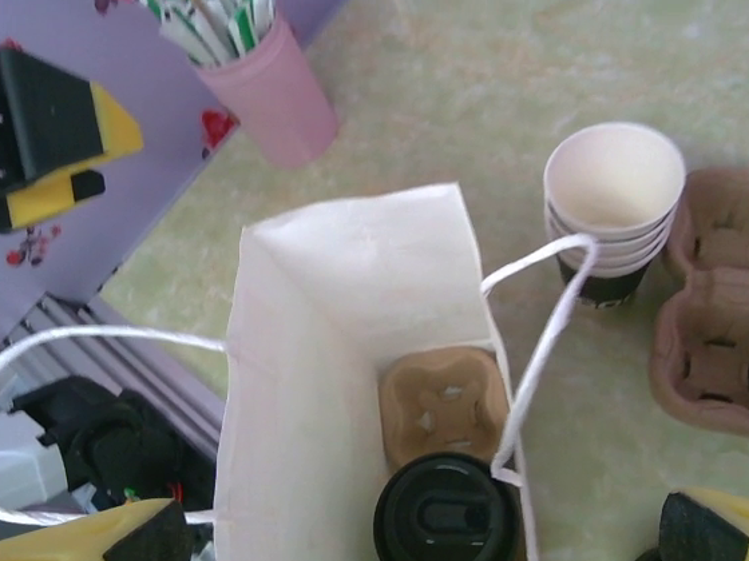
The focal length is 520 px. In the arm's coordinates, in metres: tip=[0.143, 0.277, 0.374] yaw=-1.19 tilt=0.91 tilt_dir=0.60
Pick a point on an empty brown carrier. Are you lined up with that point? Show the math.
Empty brown carrier: at (738, 329)
Where the gripper would land if lowered vertically: (552, 551)
Gap right in the picture ≈ 0.164 m
Gap up in the picture ≈ 0.151 m
Picture right, in the arm's axes = (cos(yaw), sin(yaw)) = (cos(-1.19), sin(-1.19)) = (0.372, -0.928)
Picture up, in the arm's axes = (-sin(yaw), cos(yaw)) = (0.928, 0.372)
Move = gap right × picture right + gap up × picture up = 0.164 × (0.372, -0.928) + 0.151 × (0.928, 0.372) = (0.201, -0.096) m
New position = tip + move = (0.143, 0.277) + (0.201, -0.096) = (0.344, 0.181) m
Distance to move = √(0.201² + (-0.096)²) = 0.223 m
Lined up (within 0.02 m)? 0.223 ≥ 0.02, so no
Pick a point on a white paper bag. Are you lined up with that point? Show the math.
White paper bag: at (318, 396)
Where the gripper would land if lowered vertically: (552, 551)
Gap right in the picture ≈ -0.117 m
Gap up in the picture ≈ 0.089 m
Picture right, in the arm's axes = (cos(yaw), sin(yaw)) = (cos(-1.19), sin(-1.19)) = (0.372, -0.928)
Picture up, in the arm's axes = (-sin(yaw), cos(yaw)) = (0.928, 0.372)
Move = gap right × picture right + gap up × picture up = -0.117 × (0.372, -0.928) + 0.089 × (0.928, 0.372) = (0.039, 0.142) m
New position = tip + move = (0.143, 0.277) + (0.039, 0.142) = (0.182, 0.419) m
Distance to move = √(0.039² + 0.142²) = 0.147 m
Lined up (within 0.02 m)? 0.147 ≥ 0.02, so no
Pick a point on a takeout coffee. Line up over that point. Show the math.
Takeout coffee: at (447, 529)
Where the gripper would land if lowered vertically: (552, 551)
Gap right in the picture ≈ -0.048 m
Gap up in the picture ≈ 0.011 m
Picture right, in the arm's axes = (cos(yaw), sin(yaw)) = (cos(-1.19), sin(-1.19)) = (0.372, -0.928)
Picture up, in the arm's axes = (-sin(yaw), cos(yaw)) = (0.928, 0.372)
Move = gap right × picture right + gap up × picture up = -0.048 × (0.372, -0.928) + 0.011 × (0.928, 0.372) = (-0.008, 0.049) m
New position = tip + move = (0.143, 0.277) + (-0.008, 0.049) = (0.135, 0.326) m
Distance to move = √((-0.008)² + 0.049²) = 0.050 m
Already lined up (within 0.02 m)? 0.050 ≥ 0.02, so no
